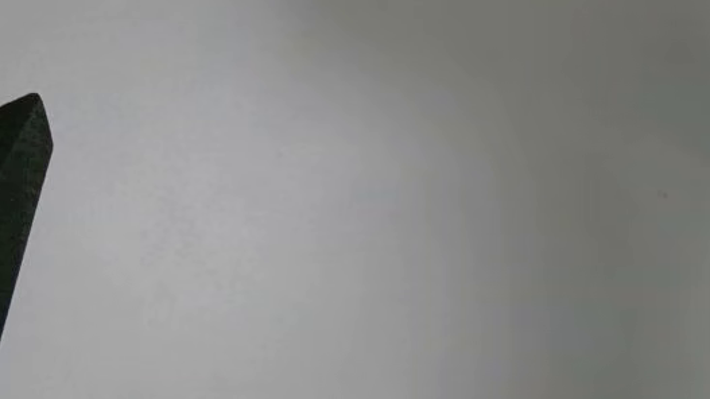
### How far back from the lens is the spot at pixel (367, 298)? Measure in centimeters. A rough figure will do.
29 centimeters.

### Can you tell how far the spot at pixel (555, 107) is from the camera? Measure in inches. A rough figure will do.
Roughly 11 inches from the viewpoint.

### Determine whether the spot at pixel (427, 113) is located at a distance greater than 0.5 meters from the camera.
no

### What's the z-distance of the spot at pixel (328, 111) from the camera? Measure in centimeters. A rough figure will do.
28 centimeters.

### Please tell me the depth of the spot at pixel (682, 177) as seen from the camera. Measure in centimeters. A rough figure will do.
29 centimeters.

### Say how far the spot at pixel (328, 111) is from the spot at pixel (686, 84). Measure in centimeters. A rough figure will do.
About 11 centimeters apart.

